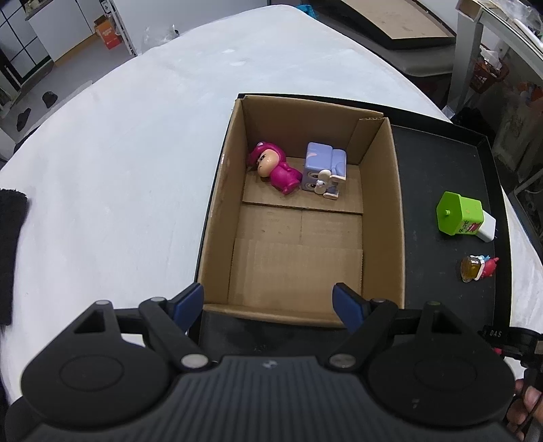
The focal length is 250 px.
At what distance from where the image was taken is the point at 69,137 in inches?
14.08

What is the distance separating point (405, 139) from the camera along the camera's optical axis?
0.988ft

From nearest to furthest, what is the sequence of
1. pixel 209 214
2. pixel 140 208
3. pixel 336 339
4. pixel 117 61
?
1. pixel 209 214
2. pixel 336 339
3. pixel 140 208
4. pixel 117 61

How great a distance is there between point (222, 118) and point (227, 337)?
28.4 cm

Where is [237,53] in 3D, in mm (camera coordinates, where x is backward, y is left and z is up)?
(-395, 58, 326)

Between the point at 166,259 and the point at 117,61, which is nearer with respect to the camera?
the point at 166,259

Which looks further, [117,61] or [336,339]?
[117,61]

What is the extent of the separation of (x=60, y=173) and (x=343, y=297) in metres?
0.477

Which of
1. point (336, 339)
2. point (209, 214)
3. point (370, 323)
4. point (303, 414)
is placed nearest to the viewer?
point (303, 414)

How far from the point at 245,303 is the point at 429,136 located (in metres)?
0.339

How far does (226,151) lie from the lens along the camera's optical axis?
195 millimetres

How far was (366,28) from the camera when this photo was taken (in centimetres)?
41.4

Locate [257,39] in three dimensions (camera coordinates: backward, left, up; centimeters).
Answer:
(-40.8, 2.3, 37.3)

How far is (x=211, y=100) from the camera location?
1.150 ft

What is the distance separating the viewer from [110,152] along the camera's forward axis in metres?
0.330

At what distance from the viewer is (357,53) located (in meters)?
0.376

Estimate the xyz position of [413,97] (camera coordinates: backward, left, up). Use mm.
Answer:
(-331, -243, 214)

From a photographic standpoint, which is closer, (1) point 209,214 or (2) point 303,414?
(2) point 303,414

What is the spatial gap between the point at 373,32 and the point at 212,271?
58.7 centimetres

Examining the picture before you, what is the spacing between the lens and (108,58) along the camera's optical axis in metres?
1.202

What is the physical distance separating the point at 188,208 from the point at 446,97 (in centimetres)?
83.4

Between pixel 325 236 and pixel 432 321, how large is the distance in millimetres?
187

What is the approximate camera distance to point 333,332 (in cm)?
23.2
